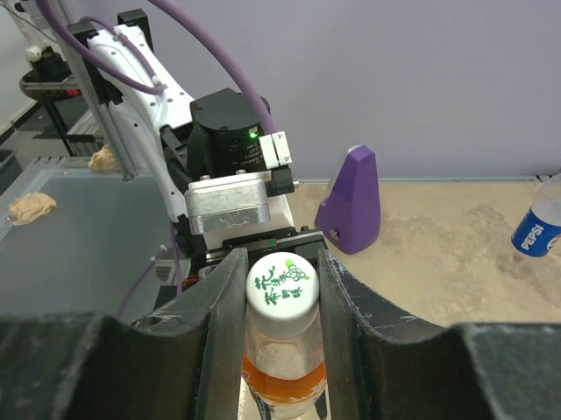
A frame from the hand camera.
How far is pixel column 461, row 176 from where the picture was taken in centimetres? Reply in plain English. The picture puts pixel column 461, row 176 at a depth of 84.0 cm.
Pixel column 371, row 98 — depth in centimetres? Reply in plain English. From the lens, pixel column 371, row 98 is about 70.8 cm away.
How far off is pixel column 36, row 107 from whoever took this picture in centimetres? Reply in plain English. Pixel column 36, row 107 has a depth from the camera of 277.0 cm.
